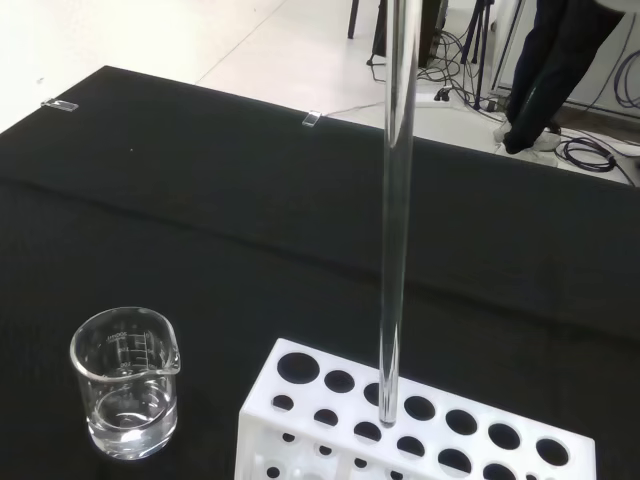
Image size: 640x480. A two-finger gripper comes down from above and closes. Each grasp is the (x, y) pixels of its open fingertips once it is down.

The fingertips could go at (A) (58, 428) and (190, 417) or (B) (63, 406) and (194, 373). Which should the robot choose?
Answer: B

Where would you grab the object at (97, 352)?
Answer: [[57, 382], [192, 357]]

